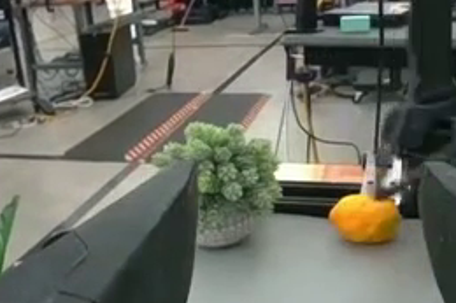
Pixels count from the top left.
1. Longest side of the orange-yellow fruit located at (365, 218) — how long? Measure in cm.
About 7.9 cm
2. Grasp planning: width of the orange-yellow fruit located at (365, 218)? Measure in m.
About 0.052 m
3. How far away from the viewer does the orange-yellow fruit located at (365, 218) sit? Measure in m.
About 0.637 m
